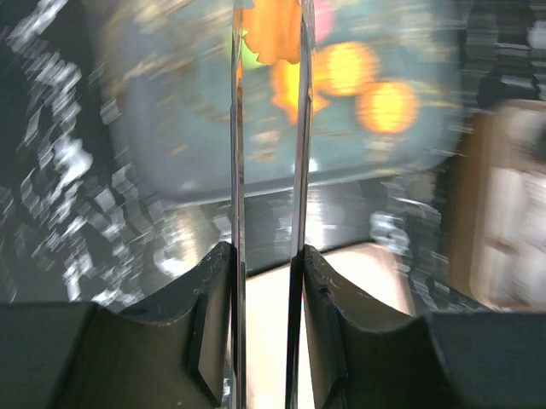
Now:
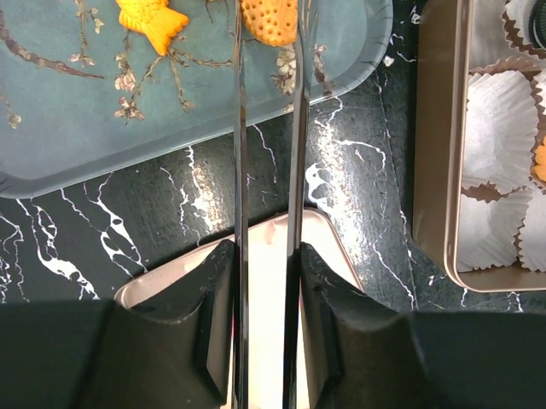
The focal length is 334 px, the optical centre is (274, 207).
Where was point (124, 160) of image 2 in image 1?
[261, 189]
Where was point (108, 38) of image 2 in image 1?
[267, 104]
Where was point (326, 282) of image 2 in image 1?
on the gripper
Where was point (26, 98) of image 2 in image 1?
[194, 133]
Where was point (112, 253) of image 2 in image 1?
hidden
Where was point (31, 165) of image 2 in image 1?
[181, 181]
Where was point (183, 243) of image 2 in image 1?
[282, 259]
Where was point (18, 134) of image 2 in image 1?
[179, 157]
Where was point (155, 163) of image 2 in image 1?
[276, 195]
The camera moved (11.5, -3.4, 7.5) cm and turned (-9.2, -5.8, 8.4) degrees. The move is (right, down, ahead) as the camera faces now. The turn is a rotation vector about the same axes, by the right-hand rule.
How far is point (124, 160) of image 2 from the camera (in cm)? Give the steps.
Match in image 1: (261, 189)
Lens distortion: small
With the camera's turn undone = (261, 189) rotated by (9.2, 5.8, -8.4) degrees = (288, 134)
Disparity in x = 288 - 124 = 164 px
Pixels from centre = 288 - 274 = 14 px
Depth = (focal length * move right - pixels from centre * move ahead) / disparity = (334 * 11.5 - 14 * 7.5) / 164 = (3841 - 105) / 164 = 3736 / 164 = 22.8 cm
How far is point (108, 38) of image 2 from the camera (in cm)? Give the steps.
Match in image 1: (267, 104)
Lens distortion: small
With the camera's turn undone = (267, 104) rotated by (9.2, 5.8, -8.4) degrees = (281, 41)
Disparity in x = 281 - 108 = 173 px
Pixels from centre = 281 - 274 = 7 px
Depth = (focal length * move right - pixels from centre * move ahead) / disparity = (334 * 11.5 - 7 * 7.5) / 173 = (3841 - 52.5) / 173 = 3788.5 / 173 = 21.9 cm
